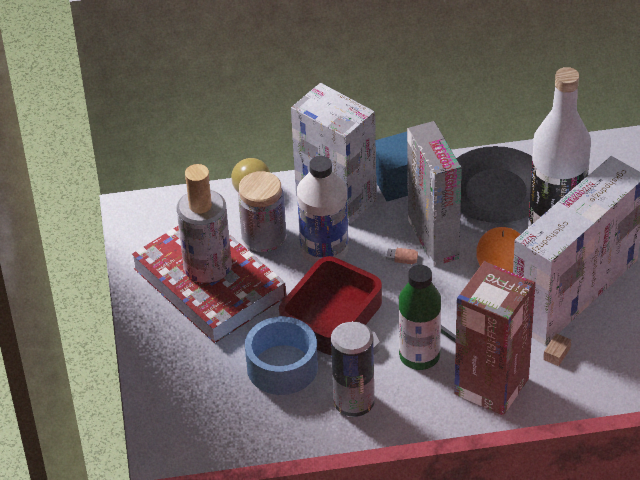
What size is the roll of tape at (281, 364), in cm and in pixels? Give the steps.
True size ≈ 10.4 cm
Edge pixels: (281, 317), (281, 394)
Apparent size = 394 - 317 = 77 px
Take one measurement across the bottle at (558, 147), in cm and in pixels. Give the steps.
True size ≈ 7.3 cm
Edge pixels: (533, 146), (589, 150)
Apparent size = √((589 - 533)² + (150 - 146)²) = 56 px
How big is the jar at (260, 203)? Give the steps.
True size ≈ 11.3 cm
Edge pixels: (258, 172), (265, 251)
Apparent size = √((265 - 258)² + (251 - 172)²) = 79 px
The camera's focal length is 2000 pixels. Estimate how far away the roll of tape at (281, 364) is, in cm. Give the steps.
Distance from the camera = focal length · true size / apparent size = 2000 · 10.4 / 77 = 270.1 cm
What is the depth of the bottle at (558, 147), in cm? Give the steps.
Distance from the camera = focal length · true size / apparent size = 2000 · 7.3 / 56 = 260.7 cm
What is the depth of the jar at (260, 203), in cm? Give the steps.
Distance from the camera = focal length · true size / apparent size = 2000 · 11.3 / 79 = 286.1 cm
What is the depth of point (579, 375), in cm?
261.9
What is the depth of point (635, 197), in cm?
264.0
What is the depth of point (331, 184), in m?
2.684
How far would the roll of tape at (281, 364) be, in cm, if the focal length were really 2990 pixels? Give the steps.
Distance from the camera = focal length · true size / apparent size = 2990 · 10.4 / 77 = 403.8 cm
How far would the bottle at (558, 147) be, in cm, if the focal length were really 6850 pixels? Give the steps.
Distance from the camera = focal length · true size / apparent size = 6850 · 7.3 / 56 = 892.9 cm
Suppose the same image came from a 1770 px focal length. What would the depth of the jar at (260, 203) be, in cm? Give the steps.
Distance from the camera = focal length · true size / apparent size = 1770 · 11.3 / 79 = 253.2 cm
